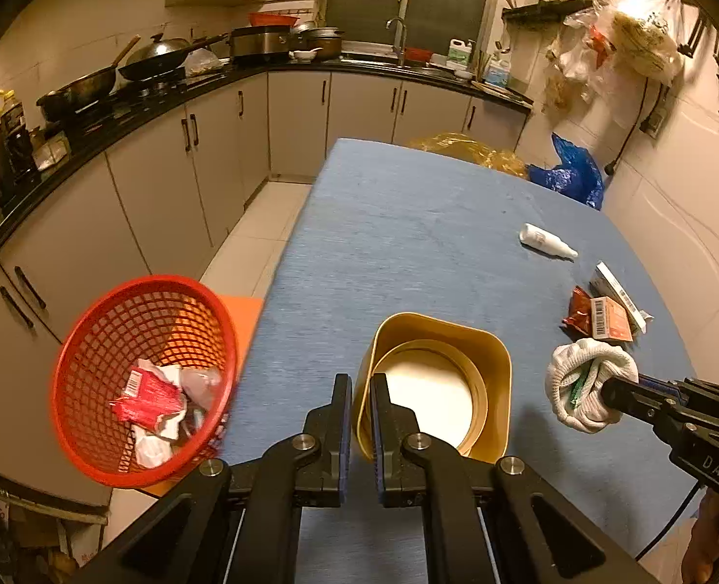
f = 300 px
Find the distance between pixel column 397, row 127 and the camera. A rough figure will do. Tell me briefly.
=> I'd estimate 1.4 m.
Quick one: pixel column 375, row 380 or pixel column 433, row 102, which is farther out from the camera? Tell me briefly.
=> Pixel column 433, row 102 is further away.
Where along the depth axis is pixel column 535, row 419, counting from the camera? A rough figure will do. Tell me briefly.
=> That's 0.2 m.
